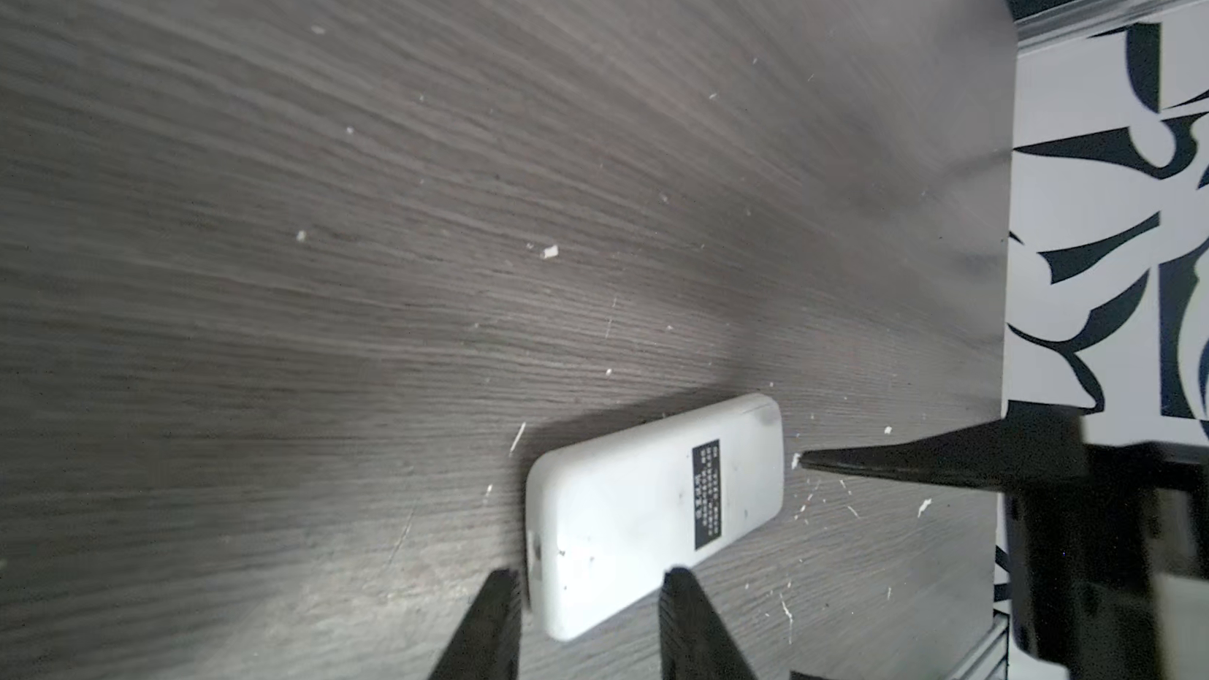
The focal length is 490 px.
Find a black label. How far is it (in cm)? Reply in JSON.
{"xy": [707, 453], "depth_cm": 18.7}
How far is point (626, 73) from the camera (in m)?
0.18
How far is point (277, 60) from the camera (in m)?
0.11
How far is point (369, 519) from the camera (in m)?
0.13
